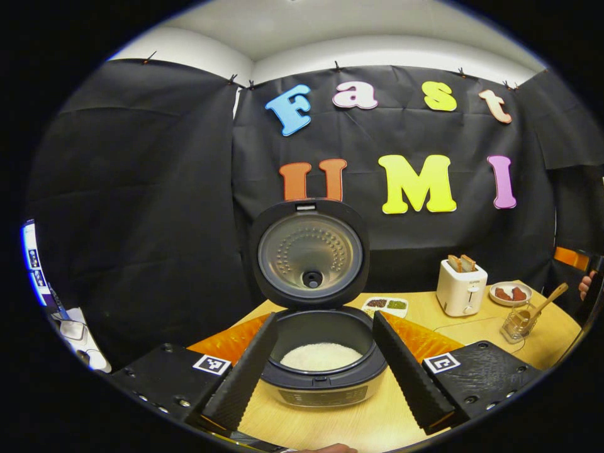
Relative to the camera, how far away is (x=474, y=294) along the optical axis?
0.37 metres

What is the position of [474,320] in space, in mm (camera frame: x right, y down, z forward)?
(499, 327, 363)

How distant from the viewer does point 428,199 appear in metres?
0.73

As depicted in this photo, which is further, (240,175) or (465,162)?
(240,175)

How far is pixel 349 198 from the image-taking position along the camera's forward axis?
842mm

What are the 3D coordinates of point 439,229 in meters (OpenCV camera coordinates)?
(0.589, 0.013, 0.717)

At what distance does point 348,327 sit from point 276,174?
828 millimetres

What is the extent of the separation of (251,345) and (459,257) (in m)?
0.95

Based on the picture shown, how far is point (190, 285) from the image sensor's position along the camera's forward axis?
0.76 meters

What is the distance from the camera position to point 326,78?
2.728 feet

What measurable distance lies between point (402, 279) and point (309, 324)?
601 mm

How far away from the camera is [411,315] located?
1.657ft

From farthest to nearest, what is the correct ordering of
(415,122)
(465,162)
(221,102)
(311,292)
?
(221,102) → (415,122) → (465,162) → (311,292)

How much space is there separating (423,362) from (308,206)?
29.2 centimetres

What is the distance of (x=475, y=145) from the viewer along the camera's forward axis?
60.6cm

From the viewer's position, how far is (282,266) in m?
0.37

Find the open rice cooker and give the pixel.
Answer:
(322, 362)

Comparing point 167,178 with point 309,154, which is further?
point 309,154
